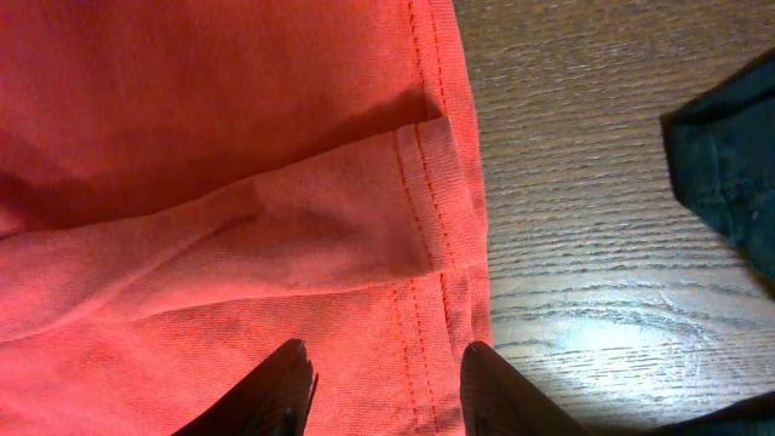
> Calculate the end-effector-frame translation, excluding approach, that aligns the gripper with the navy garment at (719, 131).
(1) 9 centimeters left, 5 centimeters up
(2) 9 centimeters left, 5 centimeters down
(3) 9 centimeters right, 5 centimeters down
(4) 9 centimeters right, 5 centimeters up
(4)
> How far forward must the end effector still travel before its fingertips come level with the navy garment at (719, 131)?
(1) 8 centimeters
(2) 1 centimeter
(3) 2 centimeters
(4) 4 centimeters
(4)
